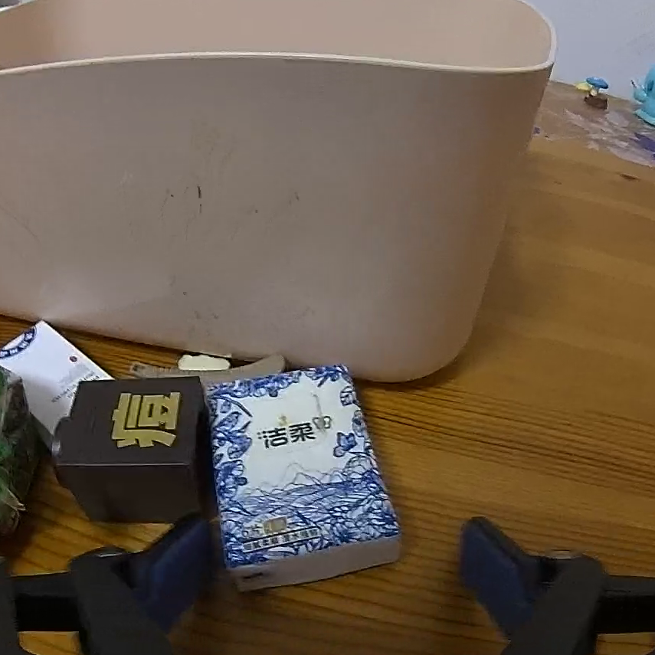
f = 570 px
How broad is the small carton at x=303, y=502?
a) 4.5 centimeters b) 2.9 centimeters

a

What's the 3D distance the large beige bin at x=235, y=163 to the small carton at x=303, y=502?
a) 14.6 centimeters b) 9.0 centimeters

b

